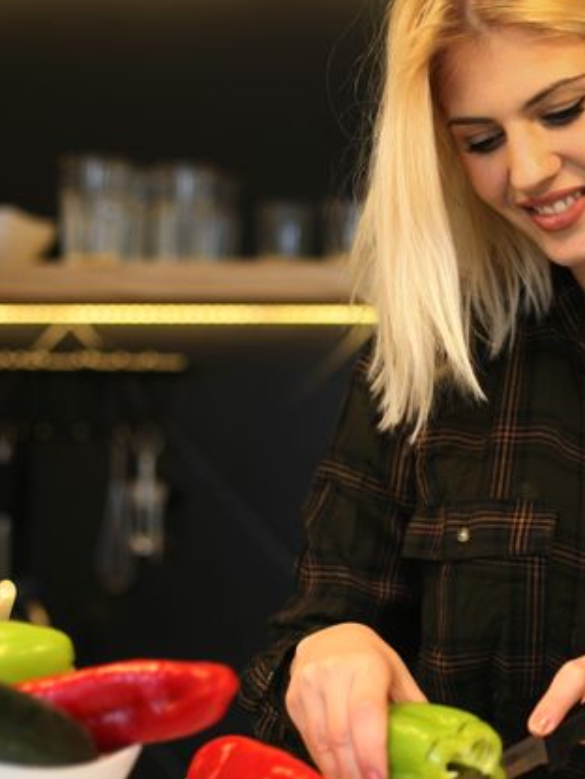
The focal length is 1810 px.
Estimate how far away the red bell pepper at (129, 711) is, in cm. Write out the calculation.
Edge pixels: (52, 708), (236, 674)
True size ≈ 12.5 cm
Size in pixels = √((236 − 52)² + (708 − 674)²) = 187 px
Distance = focal length × true size / size in pixels = 1810 × 12.5 / 187 = 121.0 cm
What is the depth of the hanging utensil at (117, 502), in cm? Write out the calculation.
Edge pixels: (115, 430), (115, 595)
True size ≈ 31.1 cm
Size in pixels = 595 − 430 = 165 px
Distance = focal length × true size / size in pixels = 1810 × 31.1 / 165 = 341.2 cm
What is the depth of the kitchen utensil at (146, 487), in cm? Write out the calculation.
Edge pixels: (150, 431), (147, 558)
True size ≈ 23.9 cm
Size in pixels = √((150 − 147)² + (558 − 431)²) = 127 px
Distance = focal length × true size / size in pixels = 1810 × 23.9 / 127 = 340.6 cm
